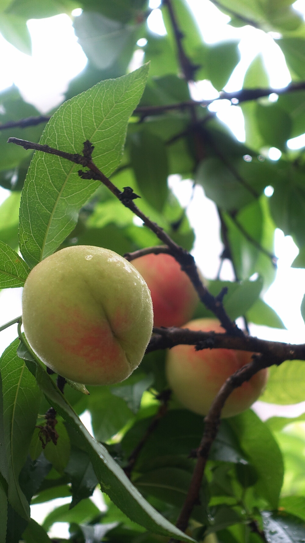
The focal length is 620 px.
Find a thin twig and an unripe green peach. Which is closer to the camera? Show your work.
Thin twig: at (152, 226), depth ≈ 28.7 cm
Unripe green peach: at (87, 315), depth ≈ 23.8 cm
Compare the depths: 23.8 < 28.7
Closer to the camera: unripe green peach
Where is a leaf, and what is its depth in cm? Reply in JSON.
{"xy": [64, 181], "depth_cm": 27.1}
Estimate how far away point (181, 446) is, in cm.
39.3
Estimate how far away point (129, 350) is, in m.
0.25
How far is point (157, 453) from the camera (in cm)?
39.5
